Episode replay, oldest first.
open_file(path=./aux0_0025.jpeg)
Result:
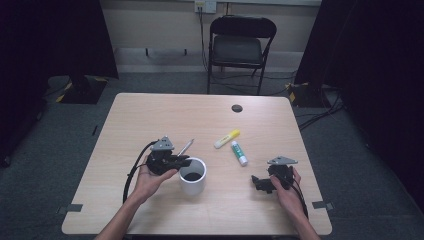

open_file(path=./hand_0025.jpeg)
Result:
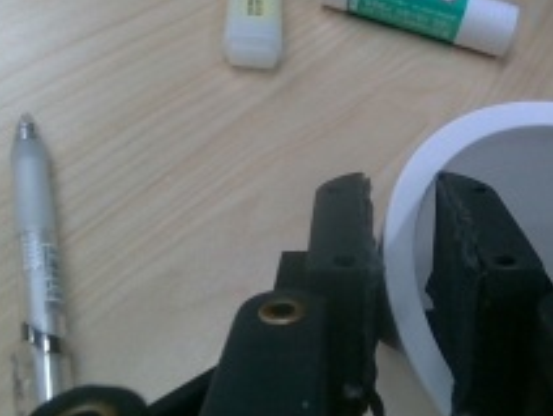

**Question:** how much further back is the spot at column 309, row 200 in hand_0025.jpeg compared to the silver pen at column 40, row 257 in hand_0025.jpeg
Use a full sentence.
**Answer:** The spot at column 309, row 200 in hand_0025.jpeg is farther from the camera than the silver pen at column 40, row 257 in hand_0025.jpeg by 32 mm.

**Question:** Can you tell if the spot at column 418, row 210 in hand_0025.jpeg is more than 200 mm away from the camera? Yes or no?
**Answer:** no

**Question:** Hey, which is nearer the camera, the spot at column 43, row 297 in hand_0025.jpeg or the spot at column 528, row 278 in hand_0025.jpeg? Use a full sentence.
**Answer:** Of the spot at column 43, row 297 in hand_0025.jpeg and the spot at column 528, row 278 in hand_0025.jpeg, the lower depth value goes to the spot at column 528, row 278 in hand_0025.jpeg.

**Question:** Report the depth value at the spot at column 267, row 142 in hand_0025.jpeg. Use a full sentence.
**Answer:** The camera depth at the spot at column 267, row 142 in hand_0025.jpeg is 231 mm.

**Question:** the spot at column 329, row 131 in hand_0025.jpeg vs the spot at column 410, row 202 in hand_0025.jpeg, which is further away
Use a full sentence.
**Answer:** When the spot at column 329, row 131 in hand_0025.jpeg and the spot at column 410, row 202 in hand_0025.jpeg are compared by camera distance, the farther is the spot at column 329, row 131 in hand_0025.jpeg.

